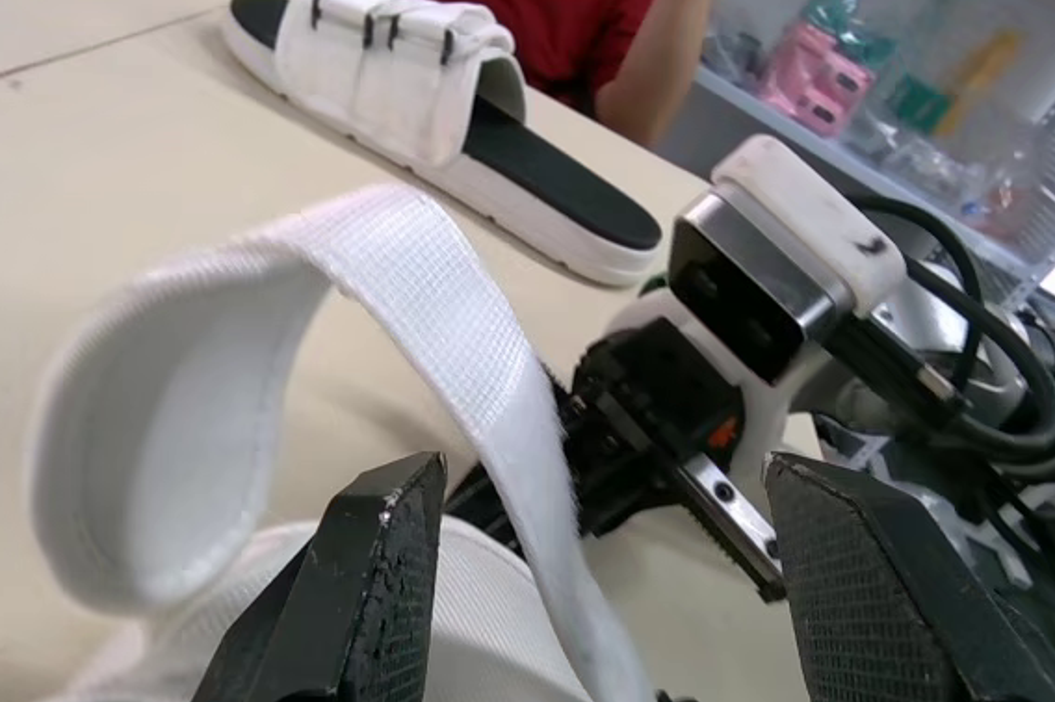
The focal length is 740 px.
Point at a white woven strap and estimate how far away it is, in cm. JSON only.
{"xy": [383, 60], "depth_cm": 35.1}
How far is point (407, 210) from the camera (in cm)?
9.0
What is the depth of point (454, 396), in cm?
8.5
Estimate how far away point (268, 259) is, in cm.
7.9
